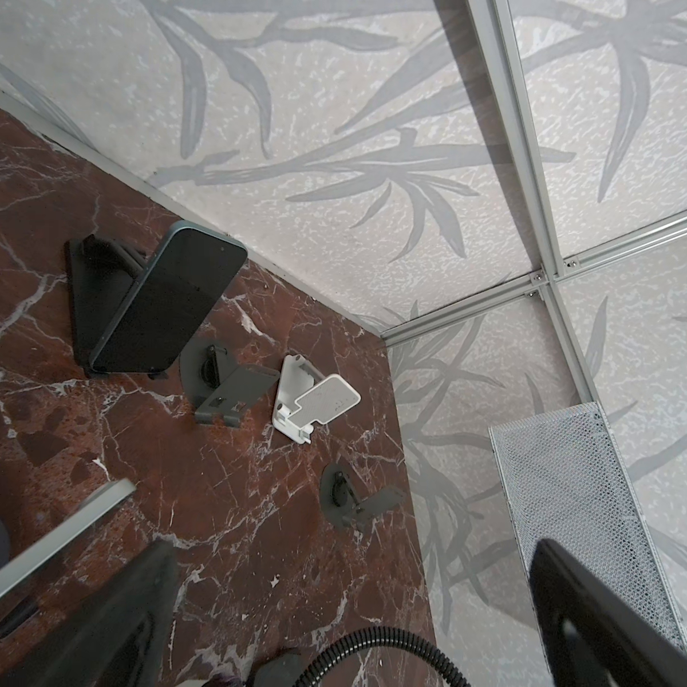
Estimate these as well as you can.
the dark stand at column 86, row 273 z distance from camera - 35cm
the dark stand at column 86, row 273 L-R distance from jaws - left 24cm
